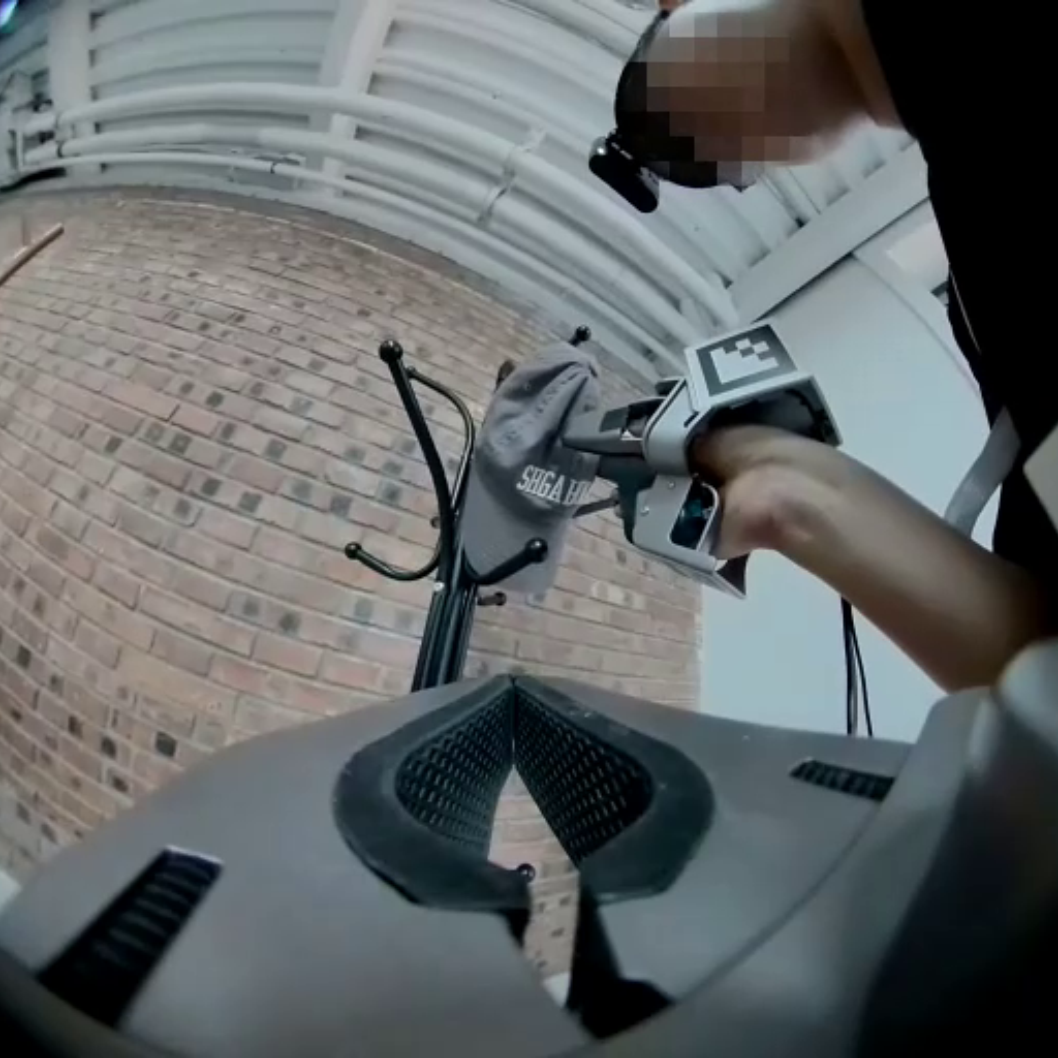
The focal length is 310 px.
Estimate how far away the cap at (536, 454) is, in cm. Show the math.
Physical span ≈ 22.7 cm
Endpoints: (494, 566), (576, 349)
Span in the image = √((576 − 494)² + (566 − 349)²) = 232 px
Depth = focal length × physical span ÷ span in the image = 310 × 22.7 ÷ 232 = 30.3 cm
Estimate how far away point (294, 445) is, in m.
0.546
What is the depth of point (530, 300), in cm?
107.4
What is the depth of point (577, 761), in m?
0.073
